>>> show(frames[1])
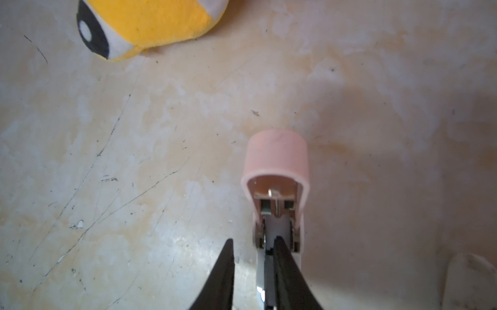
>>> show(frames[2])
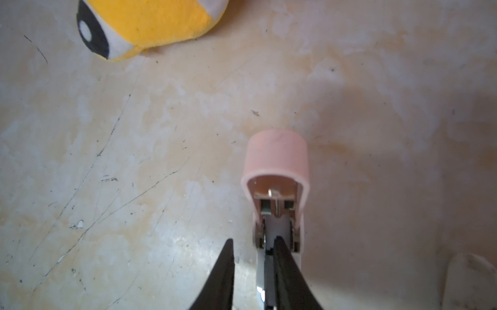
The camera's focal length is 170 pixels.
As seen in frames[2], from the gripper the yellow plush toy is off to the left.
